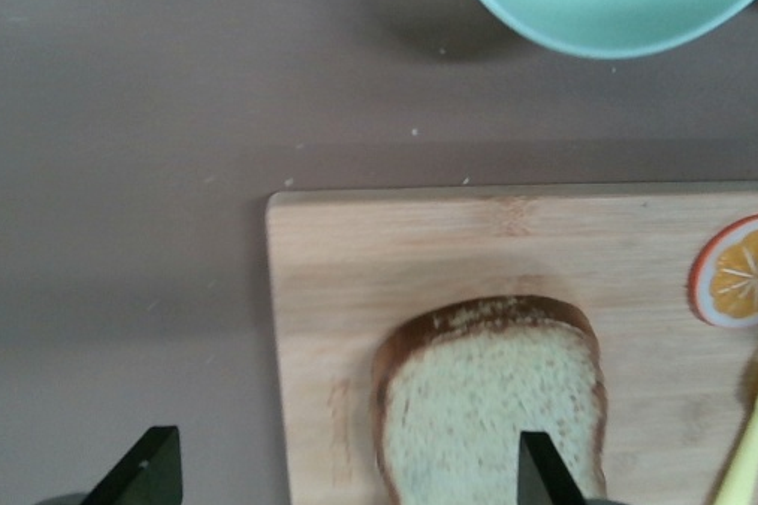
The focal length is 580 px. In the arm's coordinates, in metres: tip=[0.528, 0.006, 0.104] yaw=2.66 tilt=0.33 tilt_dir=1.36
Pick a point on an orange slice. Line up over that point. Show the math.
Orange slice: pixel (751, 268)
Where the gripper would land: (344, 289)
Offset right in the picture: about 0.180 m
Offset up in the picture: about 0.001 m
Picture right, in the arm's axes = (cos(yaw), sin(yaw)) = (cos(2.66), sin(2.66)) = (-0.886, 0.463)
Picture up, in the arm's axes = (-sin(yaw), cos(yaw)) = (-0.463, -0.886)
Move = offset right * picture right + offset up * picture up = 0.180 * (-0.886, 0.463) + 0.001 * (-0.463, -0.886) = (-0.160, 0.082) m
New position = tip + move = (0.528, 0.006) + (-0.160, 0.082) = (0.368, 0.088) m
Distance to move = sqrt((-0.160)^2 + 0.082^2) = 0.180 m
Already lined up (within 0.02 m)? 0.180 >= 0.02, so no
